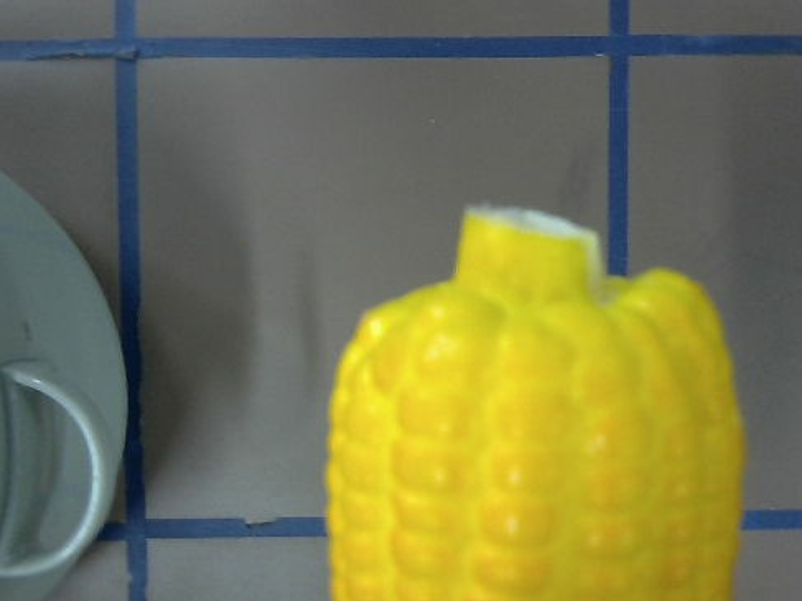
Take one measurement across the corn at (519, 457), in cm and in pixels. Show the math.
Real size ≈ 6.3 cm
Edges: (328, 457), (743, 457)
Size in pixels = 743 − 328 = 415 px
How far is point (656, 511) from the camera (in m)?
0.105
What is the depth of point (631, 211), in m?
0.377
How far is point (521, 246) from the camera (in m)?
0.111
